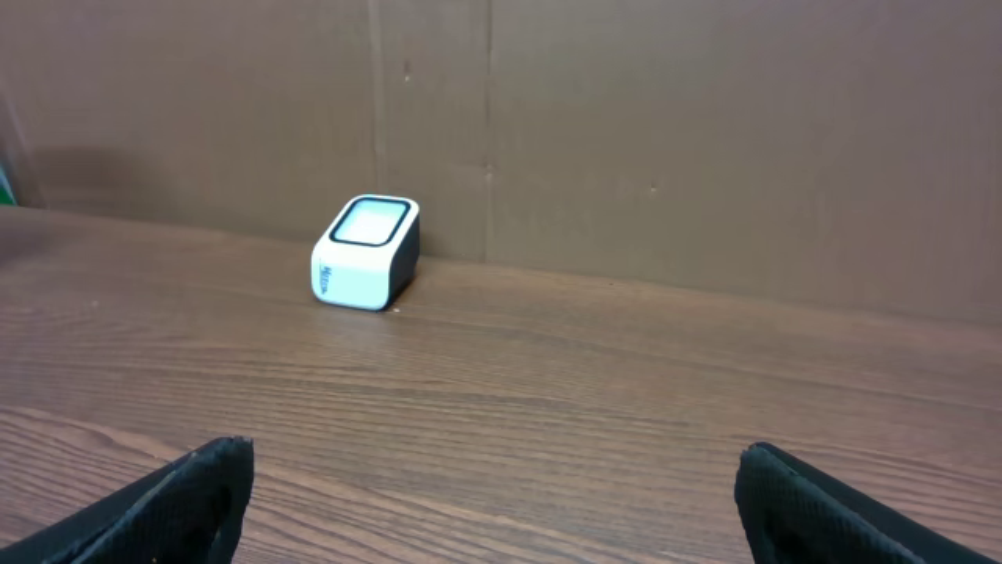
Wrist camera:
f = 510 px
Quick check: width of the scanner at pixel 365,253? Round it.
11 cm
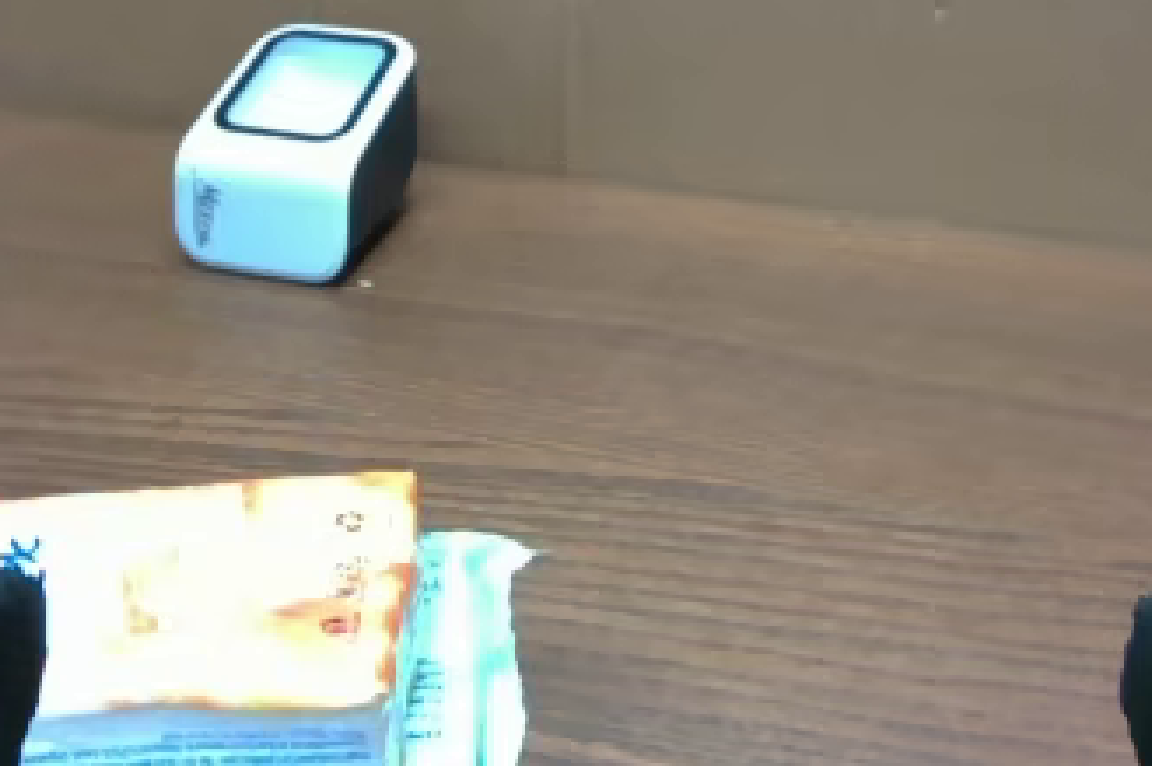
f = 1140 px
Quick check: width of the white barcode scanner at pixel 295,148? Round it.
11 cm
